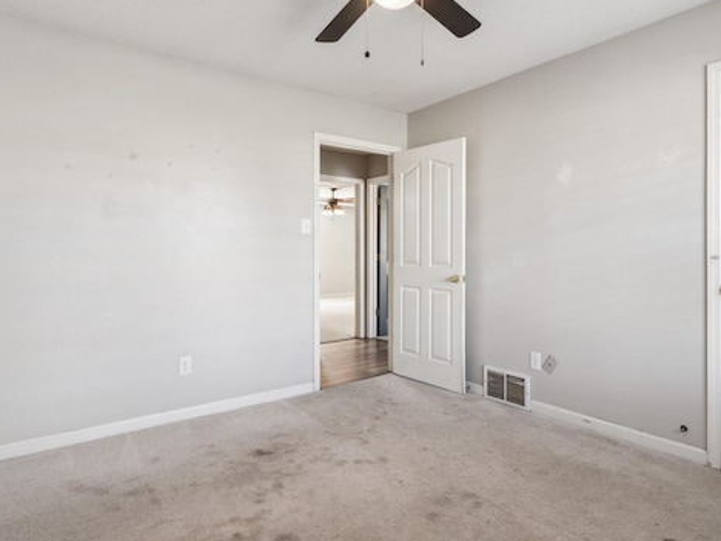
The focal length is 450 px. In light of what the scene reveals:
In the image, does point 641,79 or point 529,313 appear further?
point 529,313

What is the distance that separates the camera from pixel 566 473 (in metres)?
2.41

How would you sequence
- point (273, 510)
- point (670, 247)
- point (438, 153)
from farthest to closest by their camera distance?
point (438, 153) → point (670, 247) → point (273, 510)

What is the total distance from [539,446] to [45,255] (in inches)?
125

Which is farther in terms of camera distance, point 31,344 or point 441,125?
point 441,125

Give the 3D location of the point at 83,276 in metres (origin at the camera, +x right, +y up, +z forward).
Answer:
(-1.71, -0.03, 2.92)

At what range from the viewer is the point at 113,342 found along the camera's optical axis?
9.96 ft

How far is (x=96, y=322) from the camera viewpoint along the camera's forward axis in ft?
9.76

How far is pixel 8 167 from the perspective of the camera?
269cm

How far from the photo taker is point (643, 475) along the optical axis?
2364mm

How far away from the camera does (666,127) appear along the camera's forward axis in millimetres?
2559

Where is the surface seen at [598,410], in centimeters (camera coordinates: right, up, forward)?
(157, -92, 296)

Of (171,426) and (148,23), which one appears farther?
(171,426)

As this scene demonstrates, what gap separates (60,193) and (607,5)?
3.35 m

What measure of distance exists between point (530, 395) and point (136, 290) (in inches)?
113

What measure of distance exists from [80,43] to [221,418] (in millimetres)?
2604

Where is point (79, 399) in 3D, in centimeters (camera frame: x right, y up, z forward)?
(-172, -79, 293)

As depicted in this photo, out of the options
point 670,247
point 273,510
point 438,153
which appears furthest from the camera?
point 438,153

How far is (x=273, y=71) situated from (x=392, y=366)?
2.82 metres

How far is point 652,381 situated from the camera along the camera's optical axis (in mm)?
2676

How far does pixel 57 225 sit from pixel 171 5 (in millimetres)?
1459

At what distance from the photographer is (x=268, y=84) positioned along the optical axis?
3587 mm

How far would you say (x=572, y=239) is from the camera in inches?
121
